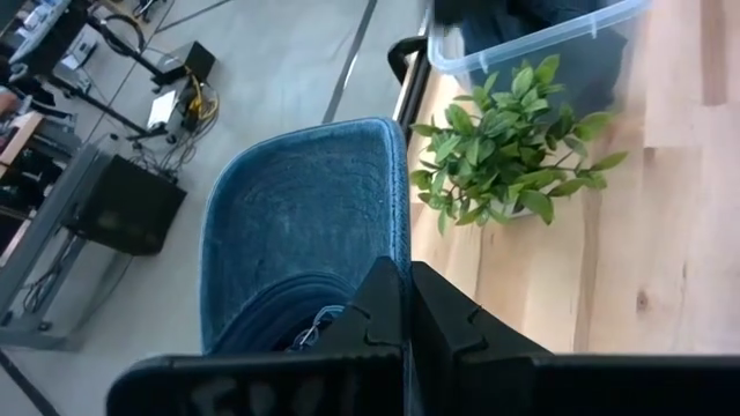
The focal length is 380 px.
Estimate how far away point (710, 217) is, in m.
0.316
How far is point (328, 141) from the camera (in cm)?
15.9
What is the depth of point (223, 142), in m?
2.512
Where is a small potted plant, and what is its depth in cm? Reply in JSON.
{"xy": [497, 175], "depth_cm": 32.7}
